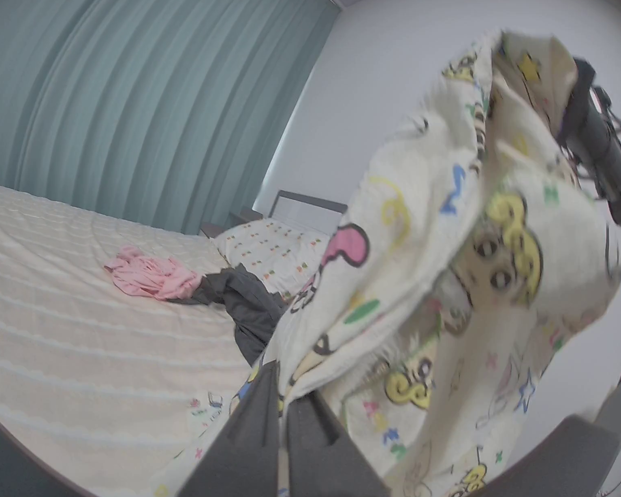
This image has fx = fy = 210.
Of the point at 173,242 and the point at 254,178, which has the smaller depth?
point at 173,242
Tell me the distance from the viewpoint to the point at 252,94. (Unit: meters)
1.340
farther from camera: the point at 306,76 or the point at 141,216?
point at 306,76
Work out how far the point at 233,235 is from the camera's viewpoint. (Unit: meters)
1.068
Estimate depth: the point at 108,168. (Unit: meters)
0.892
